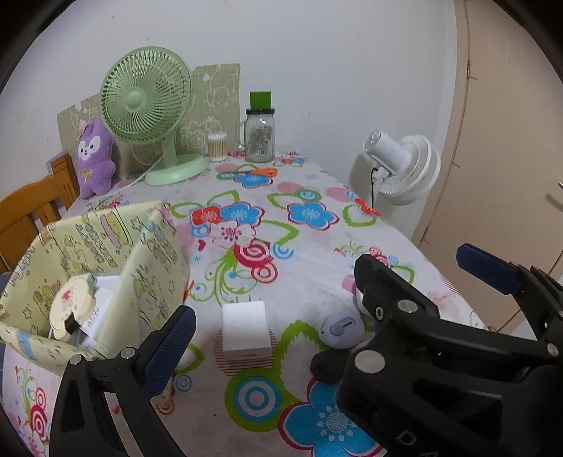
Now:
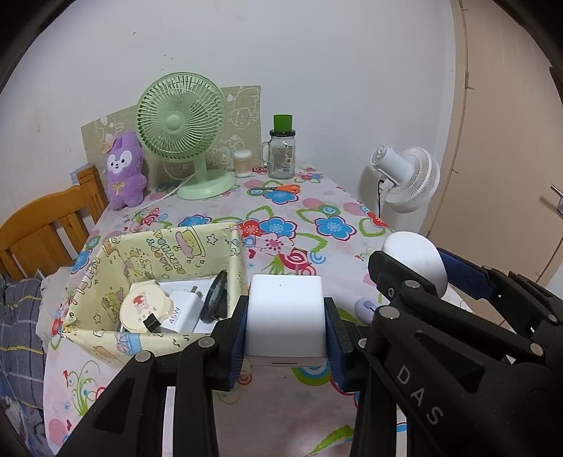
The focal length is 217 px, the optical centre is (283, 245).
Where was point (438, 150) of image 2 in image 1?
[437, 141]
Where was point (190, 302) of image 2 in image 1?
[108, 302]
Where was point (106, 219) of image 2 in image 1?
[74, 209]
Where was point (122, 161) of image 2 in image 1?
[91, 146]
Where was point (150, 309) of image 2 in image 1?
[72, 307]
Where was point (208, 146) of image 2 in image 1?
[172, 124]
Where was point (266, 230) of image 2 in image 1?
[225, 217]
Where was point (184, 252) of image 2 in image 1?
[111, 241]
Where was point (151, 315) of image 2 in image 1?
[72, 314]
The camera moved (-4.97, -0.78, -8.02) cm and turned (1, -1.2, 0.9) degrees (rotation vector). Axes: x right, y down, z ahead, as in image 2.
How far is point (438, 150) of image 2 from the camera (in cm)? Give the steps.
Match in image 1: (437, 141)
Lens distortion: too large to triangulate
Depth ≈ 90.4 cm
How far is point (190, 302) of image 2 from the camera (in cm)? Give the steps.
Match in image 1: (108, 302)
Lens distortion: too large to triangulate
Depth ≈ 23.6 cm
